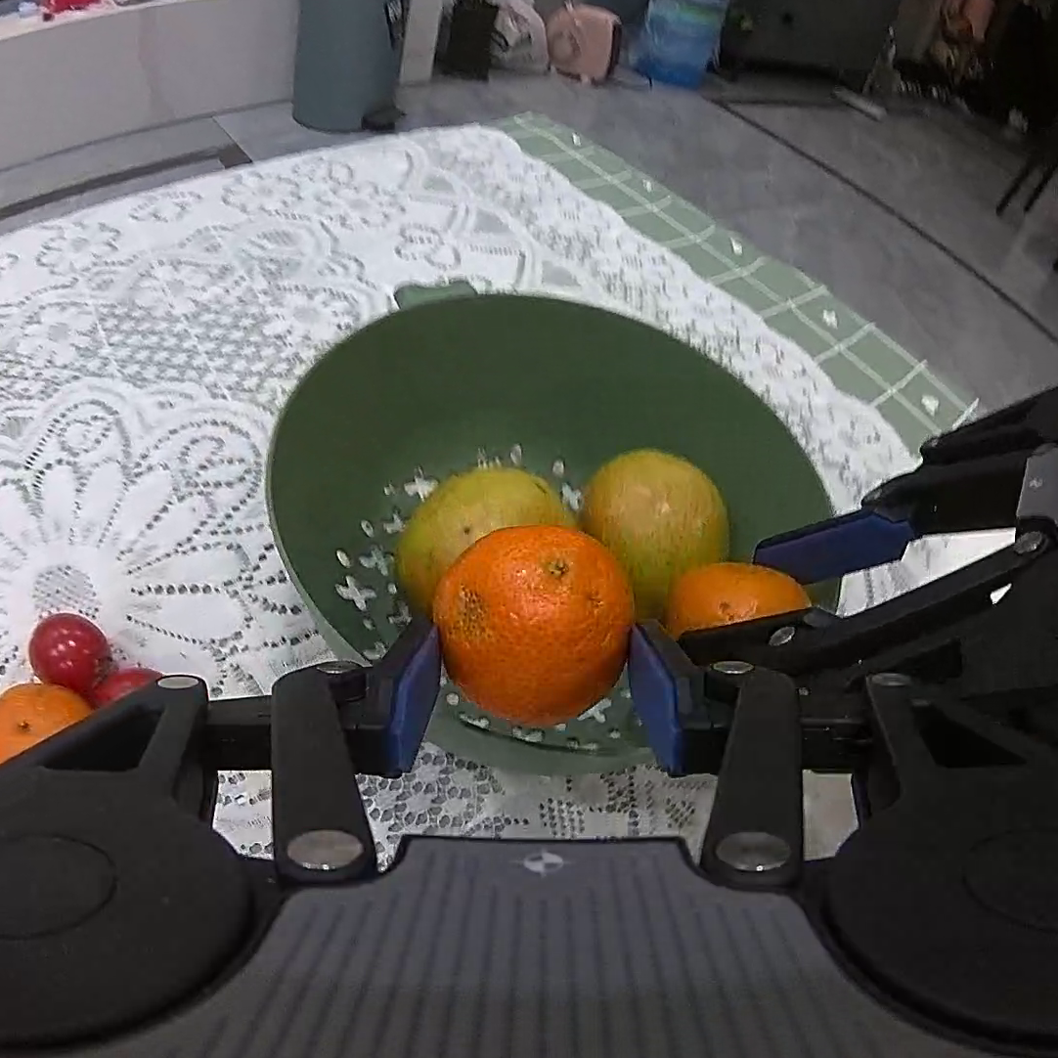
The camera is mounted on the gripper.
[request] will need to grip the orange at (535,612), how wide is it
Reply in plain English.
[reply] The orange at (535,612) measures 4.0 cm across.
[request] Tell me how far into the scene the green colander at (453,382) sits, measured from the camera. Reply in plain English.
[reply] The distance from the camera to the green colander at (453,382) is 30.8 cm.
[request] For this image, determine the depth of the orange at (535,612). Reply in plain English.
[reply] The image puts the orange at (535,612) at a depth of 14.0 cm.
